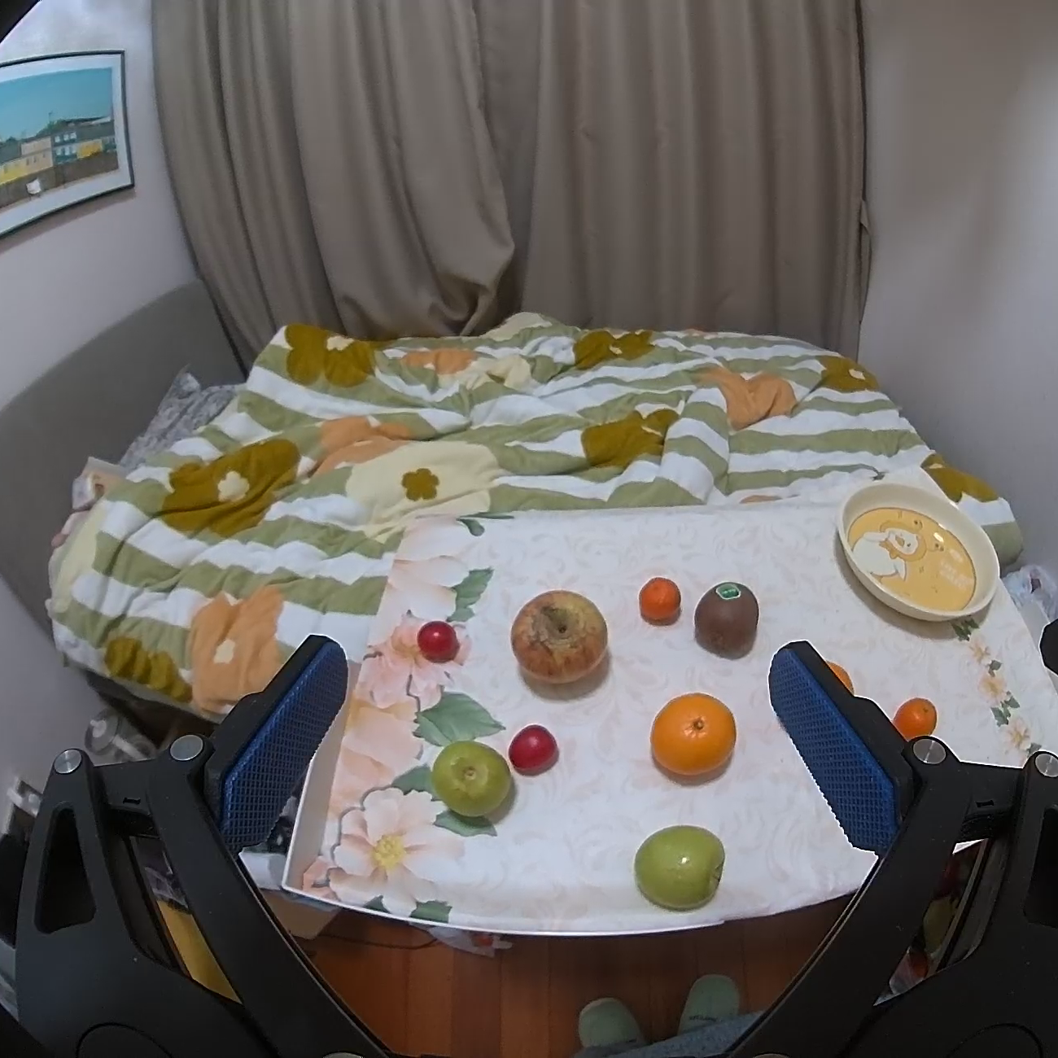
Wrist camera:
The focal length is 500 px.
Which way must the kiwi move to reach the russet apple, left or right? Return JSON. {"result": "left"}
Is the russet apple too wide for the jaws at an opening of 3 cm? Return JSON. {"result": true}
